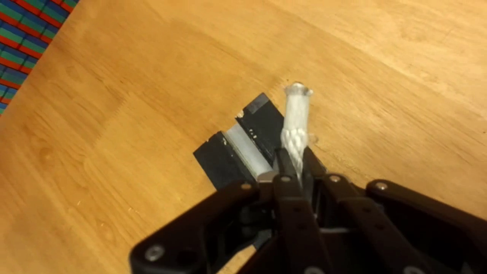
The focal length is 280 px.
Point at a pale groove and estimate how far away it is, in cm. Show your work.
Position in the image: (249, 150)
Edges: (239, 157), (255, 145)
Size in the image = √((255 - 239)² + (157 - 145)²) = 20 px
Actual size ≈ 1.4 cm
Depth = focal length × actual size / size in the image = 280 × 1.4 / 20 = 19.6 cm
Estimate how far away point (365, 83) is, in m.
0.229
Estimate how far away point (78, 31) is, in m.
0.334
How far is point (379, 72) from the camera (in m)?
0.227
